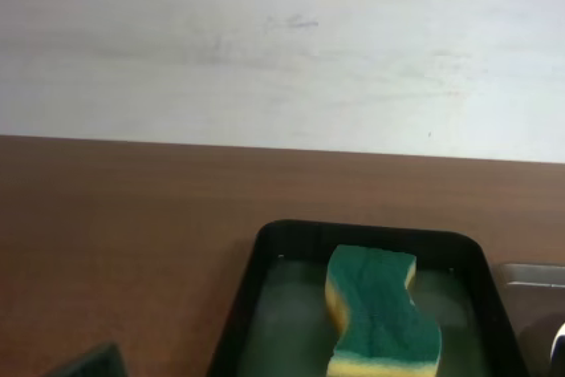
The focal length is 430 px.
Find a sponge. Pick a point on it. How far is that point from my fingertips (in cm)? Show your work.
Where the fingertips would meet: at (336, 363), depth ≈ 9.5 cm
Sponge: at (387, 348), depth ≈ 27.7 cm
Forward = object depth - fingertip depth = 27.7 - 9.5 = 18.2 cm
Right of the fingertips ≈ 3.2 cm
Down from the fingertips ≈ 5.5 cm
Distance = √(forward² + right² + down²) = √(18.2² + 3.2² + 5.5²) = 19.3 cm
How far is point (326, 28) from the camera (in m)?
0.54
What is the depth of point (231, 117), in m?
0.60
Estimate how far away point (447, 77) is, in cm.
57.6
